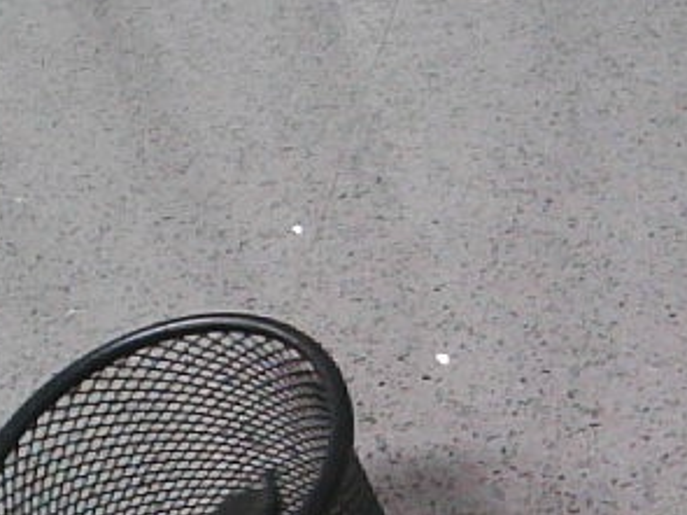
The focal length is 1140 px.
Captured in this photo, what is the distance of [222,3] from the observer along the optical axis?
0.634 meters

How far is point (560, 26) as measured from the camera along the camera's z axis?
0.521m

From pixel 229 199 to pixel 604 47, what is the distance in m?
0.178

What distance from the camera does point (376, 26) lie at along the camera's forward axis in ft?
1.866

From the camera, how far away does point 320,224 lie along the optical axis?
46.8 cm

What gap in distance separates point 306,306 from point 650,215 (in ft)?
0.437

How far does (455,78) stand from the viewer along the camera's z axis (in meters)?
0.517

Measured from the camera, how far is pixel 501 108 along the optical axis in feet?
1.605

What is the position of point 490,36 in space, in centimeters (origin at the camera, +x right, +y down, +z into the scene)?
(6.9, -10.5, 53.4)

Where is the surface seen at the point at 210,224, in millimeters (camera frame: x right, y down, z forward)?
(-55, -14, 490)

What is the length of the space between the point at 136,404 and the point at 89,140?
0.291m

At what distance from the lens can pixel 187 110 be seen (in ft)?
1.851

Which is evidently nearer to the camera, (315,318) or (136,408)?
(136,408)

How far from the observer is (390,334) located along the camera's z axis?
0.408 meters

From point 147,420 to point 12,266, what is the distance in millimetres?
225

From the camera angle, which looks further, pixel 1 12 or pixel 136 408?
pixel 1 12

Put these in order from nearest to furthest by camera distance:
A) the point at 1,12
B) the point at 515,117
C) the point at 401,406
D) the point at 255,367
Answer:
the point at 255,367, the point at 401,406, the point at 515,117, the point at 1,12

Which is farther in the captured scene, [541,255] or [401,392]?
[541,255]

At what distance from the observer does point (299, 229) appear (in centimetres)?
46.9

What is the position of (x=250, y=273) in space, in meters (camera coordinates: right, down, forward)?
(-0.036, 0.006, 0.458)

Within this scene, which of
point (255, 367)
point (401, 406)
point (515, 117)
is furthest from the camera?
point (515, 117)

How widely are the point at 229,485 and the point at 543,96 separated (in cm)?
23.6

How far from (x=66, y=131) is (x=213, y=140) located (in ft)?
0.288
